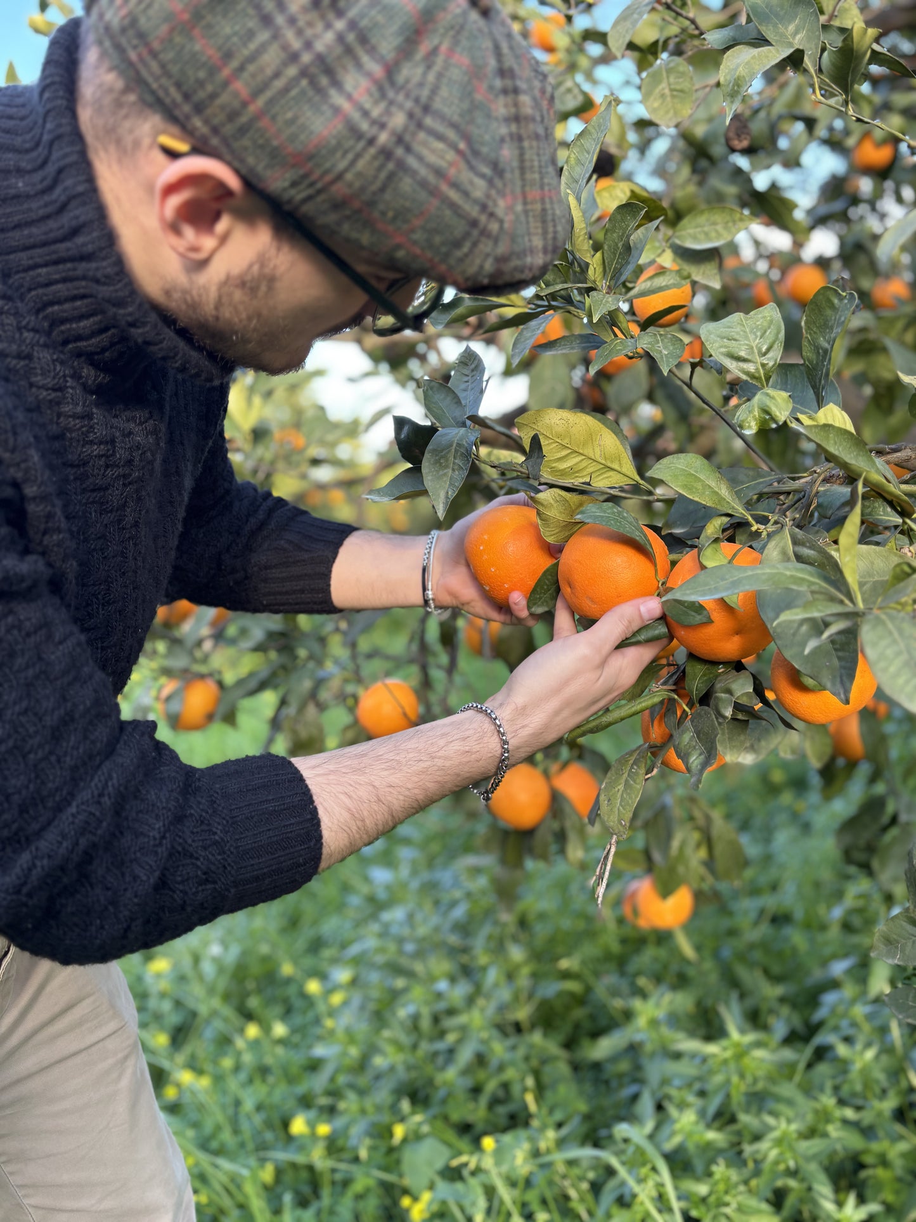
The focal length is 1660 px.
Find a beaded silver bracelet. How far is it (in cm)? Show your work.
Position in the image: (504, 751)
Edges: (485, 704), (489, 801)
Apparent size = √((489 − 485)² + (801 − 704)²) = 97 px
Physical size ≈ 6.3 cm
Depth = focal length × physical size / apparent size = 1660 × 6.3 / 97 = 107.8 cm
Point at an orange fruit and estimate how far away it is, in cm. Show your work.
Position in the image: (724, 617)
Edges: (695, 549), (733, 661)
Apparent size = √((733 − 695)² + (661 − 549)²) = 118 px
Physical size ≈ 6.7 cm
Depth = focal length × physical size / apparent size = 1660 × 6.7 / 118 = 94.3 cm
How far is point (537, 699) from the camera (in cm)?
101.5
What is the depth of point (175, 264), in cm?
92.1
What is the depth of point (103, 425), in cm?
98.8
